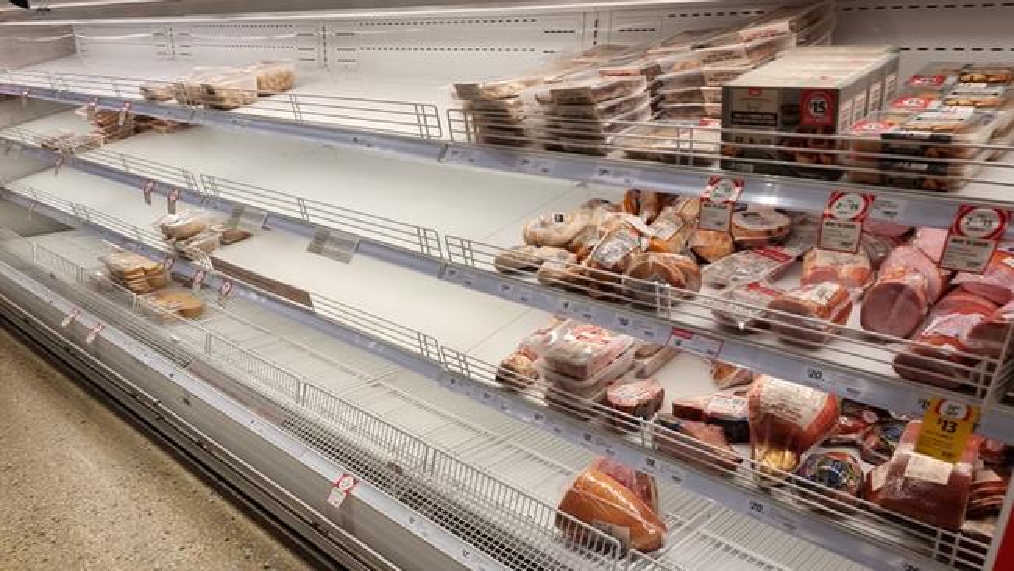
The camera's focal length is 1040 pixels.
Query: How long is the red price tag near column 974, row 237 physically? [centimeters] Tell me briefly.
Result: Roughly 11 cm at its longest.
Query: In the real world, how wide is the plastic-wrapped meat package near column 924, row 482? [centimeters] Tell me briefly.
Result: Best guess: 16 cm.
Query: Give me the width of the red price tag near column 974, row 237, please. [centimeters] Tell me briefly.
Result: Best guess: 7 cm.
Query: I'd like to know the width of the price tag near column 946, row 429. [centimeters] Tell me briefly.
Result: About 8 cm.
Query: Where along the depth axis is the plastic-wrapped meat package near column 924, row 482, counting from the camera? [centimeters] Tell me briefly.
Result: 173 cm or so.
